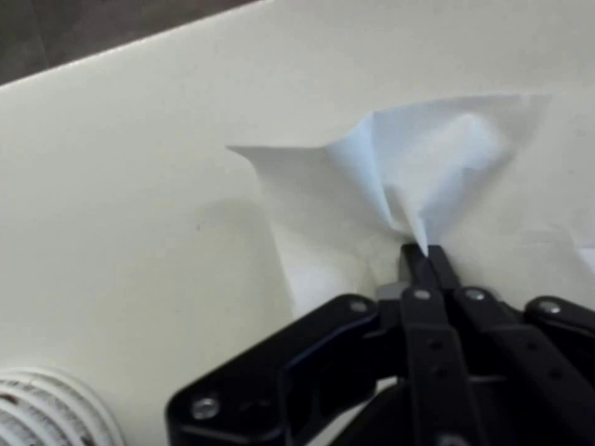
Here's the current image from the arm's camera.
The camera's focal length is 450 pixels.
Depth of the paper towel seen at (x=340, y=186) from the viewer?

About 16.0cm.

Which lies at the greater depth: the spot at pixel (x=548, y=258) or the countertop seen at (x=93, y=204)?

That's the countertop seen at (x=93, y=204).

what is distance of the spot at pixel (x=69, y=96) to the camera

It's 19.8cm away.

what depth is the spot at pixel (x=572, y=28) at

The camera is 15.5cm from the spot at pixel (x=572, y=28).

